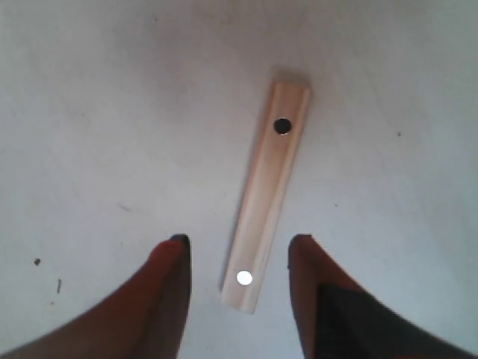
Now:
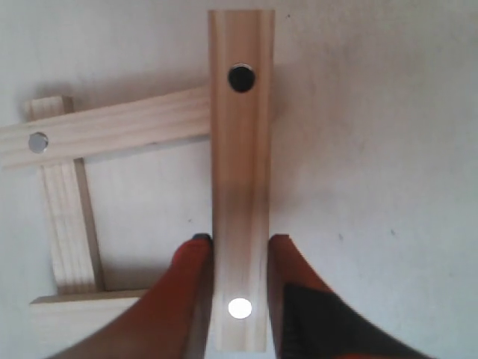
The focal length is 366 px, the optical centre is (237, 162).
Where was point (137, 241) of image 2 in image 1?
out of view
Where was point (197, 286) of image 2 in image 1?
on the gripper
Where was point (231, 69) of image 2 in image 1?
moved
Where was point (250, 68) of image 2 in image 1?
moved
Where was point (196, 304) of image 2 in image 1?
on the gripper
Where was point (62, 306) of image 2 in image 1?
out of view
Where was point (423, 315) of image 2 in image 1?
[30, 32]
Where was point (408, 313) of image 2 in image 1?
[21, 34]
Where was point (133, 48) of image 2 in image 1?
out of view
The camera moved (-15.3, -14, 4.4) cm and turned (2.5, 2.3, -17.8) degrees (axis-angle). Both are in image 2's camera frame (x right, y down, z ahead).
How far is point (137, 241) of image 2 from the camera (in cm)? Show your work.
Same point in image 1: out of view, so can't triangulate
Depth by eye ≈ 15.7 cm
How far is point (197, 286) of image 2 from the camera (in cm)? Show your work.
Same point in image 1: it moves with the camera, so can't triangulate
Depth by eye ≈ 8.1 cm
